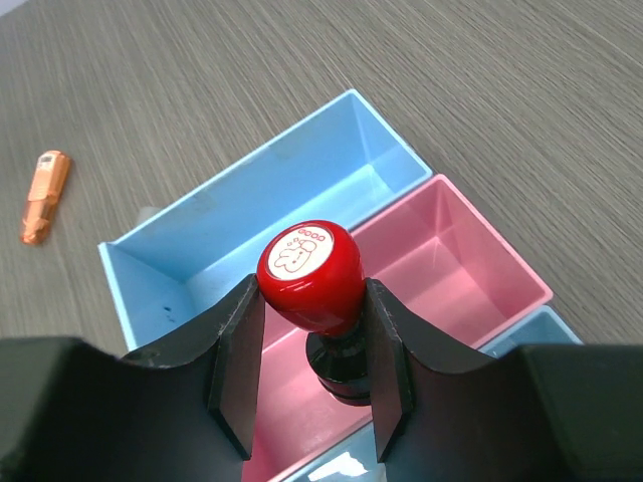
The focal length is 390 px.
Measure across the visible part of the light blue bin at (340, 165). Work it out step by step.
True size: about 16.5 cm
Opposite edges: (116, 305), (394, 132)
Apparent size = sqrt((394 - 116)^2 + (305 - 132)^2) = 327 px
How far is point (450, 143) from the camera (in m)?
0.274
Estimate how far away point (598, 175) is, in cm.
24.3
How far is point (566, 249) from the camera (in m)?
0.232
